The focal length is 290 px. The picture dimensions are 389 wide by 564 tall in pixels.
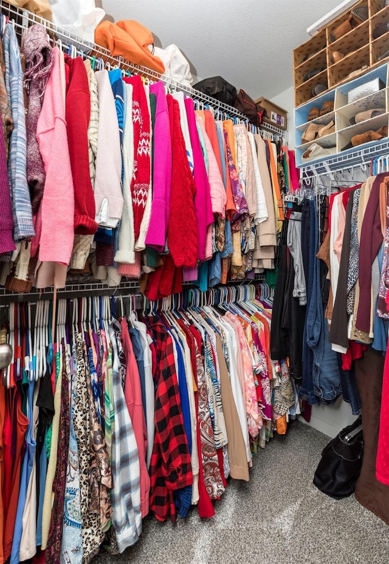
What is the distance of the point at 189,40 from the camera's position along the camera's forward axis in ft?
5.81

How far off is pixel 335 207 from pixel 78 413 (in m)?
1.53

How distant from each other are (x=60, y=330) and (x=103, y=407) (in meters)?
0.39

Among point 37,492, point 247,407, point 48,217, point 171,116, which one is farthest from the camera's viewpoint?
point 247,407

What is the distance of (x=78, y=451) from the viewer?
1.12 m

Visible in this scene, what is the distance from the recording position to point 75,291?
1.50 metres

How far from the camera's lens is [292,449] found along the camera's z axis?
189 cm

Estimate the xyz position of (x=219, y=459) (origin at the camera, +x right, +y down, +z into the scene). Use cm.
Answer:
(13, 92, 147)

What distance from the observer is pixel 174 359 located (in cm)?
134

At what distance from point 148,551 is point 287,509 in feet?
2.35

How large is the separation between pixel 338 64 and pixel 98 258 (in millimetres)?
1711

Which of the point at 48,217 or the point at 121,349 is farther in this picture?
the point at 121,349

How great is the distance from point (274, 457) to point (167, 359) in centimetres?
110

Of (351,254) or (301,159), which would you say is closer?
(351,254)

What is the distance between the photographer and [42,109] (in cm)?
96

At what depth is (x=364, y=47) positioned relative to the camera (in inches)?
57.1

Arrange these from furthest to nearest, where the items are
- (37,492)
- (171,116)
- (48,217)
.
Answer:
(171,116), (37,492), (48,217)

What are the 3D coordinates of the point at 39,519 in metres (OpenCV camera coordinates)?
(-0.59, 0.91, 1.09)

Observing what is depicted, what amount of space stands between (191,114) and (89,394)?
1360 millimetres

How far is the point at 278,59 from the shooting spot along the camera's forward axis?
1922 mm

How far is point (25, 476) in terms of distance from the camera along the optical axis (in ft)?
3.48

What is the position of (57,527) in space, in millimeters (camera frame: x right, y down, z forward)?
(-508, 912, 1057)

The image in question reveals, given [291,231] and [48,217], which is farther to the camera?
[291,231]
